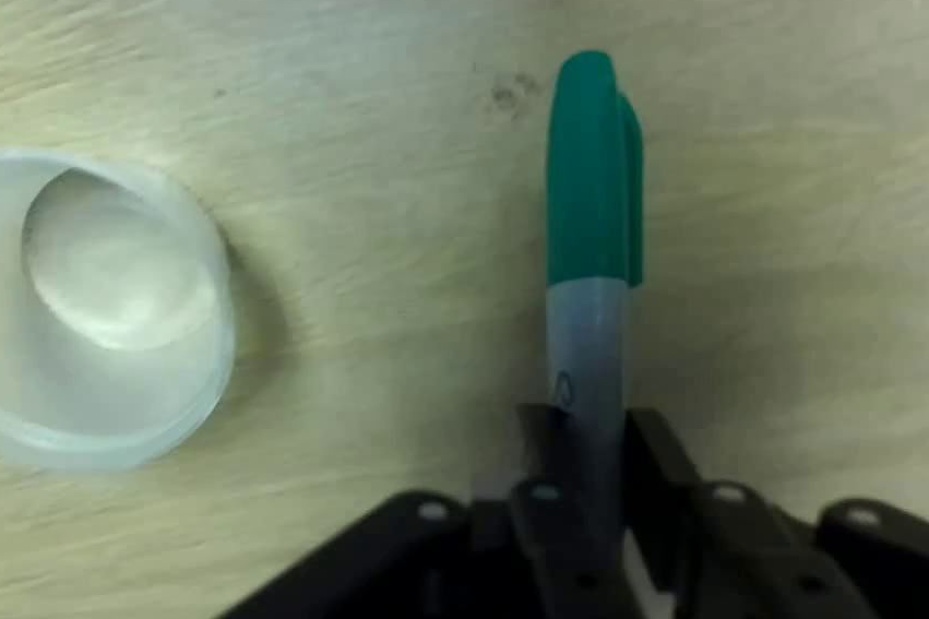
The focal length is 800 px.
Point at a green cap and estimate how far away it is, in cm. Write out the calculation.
Pixel: (595, 130)
Endpoints: (594, 51), (594, 276)
Span in pixels = 276 - 51 = 225 px
Physical span ~ 5.0 cm
Depth = focal length * physical span / span in pixels = 800 * 5.0 / 225 = 17.8 cm
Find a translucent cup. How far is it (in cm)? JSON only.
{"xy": [52, 312], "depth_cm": 34.3}
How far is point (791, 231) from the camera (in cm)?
35.1
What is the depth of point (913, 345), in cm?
37.9
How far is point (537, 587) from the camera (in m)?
0.098
